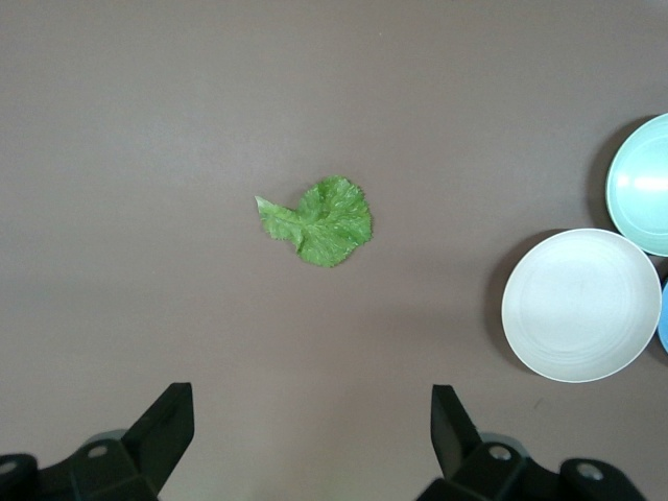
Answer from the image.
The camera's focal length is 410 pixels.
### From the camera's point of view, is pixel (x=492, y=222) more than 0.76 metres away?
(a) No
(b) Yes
a

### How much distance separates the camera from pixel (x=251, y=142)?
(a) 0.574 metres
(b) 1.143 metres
a

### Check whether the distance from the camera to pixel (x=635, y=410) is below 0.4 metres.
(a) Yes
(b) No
b

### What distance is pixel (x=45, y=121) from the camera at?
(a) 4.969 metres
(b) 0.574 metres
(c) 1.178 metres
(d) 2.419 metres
b

